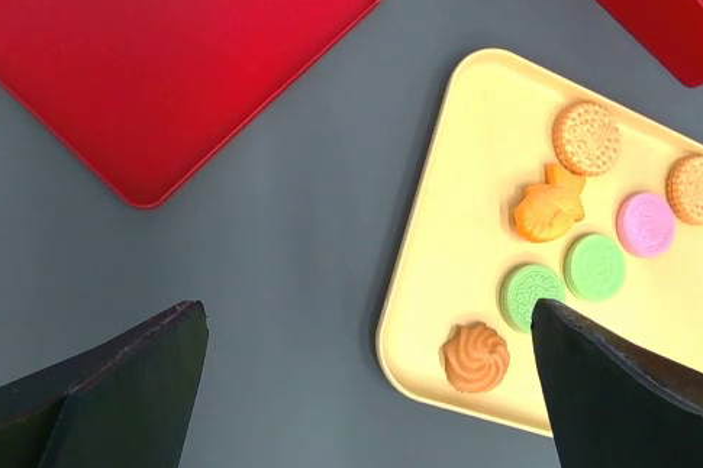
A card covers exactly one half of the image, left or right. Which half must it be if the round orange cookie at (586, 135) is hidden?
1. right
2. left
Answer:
1
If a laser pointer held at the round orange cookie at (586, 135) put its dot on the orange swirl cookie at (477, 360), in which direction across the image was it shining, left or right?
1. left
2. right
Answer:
1
